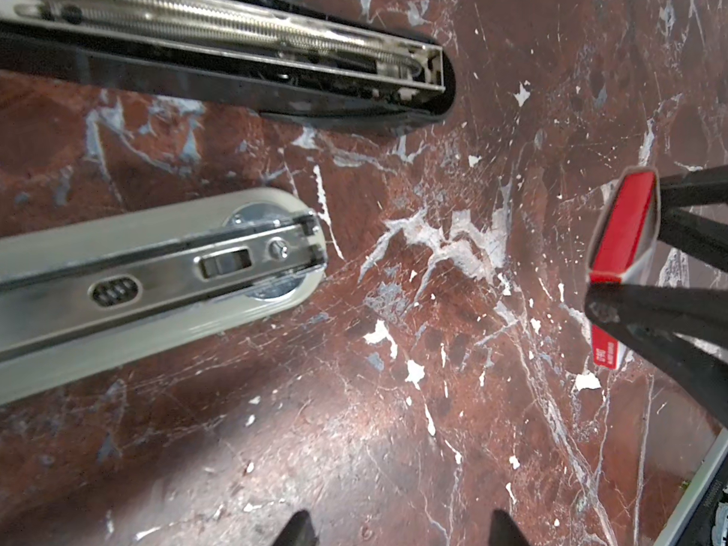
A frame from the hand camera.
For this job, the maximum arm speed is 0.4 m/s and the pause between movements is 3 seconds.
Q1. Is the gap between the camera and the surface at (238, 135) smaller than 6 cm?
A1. no

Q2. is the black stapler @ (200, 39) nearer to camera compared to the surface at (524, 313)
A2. yes

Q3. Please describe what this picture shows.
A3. A black stapler and a beige-grey stapler lie on a reddish-brown, white-veined surface, while dark gripper fingers at the right hold a small red and white box.

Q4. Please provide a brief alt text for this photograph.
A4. Two staplers and a small red box

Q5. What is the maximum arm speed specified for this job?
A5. The maximum arm speed is 0.4 m/s.

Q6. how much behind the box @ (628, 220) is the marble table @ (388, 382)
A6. 4.1 cm

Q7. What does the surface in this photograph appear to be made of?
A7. Marble or a similar veined stone

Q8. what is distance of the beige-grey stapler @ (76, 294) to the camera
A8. 9.1 cm

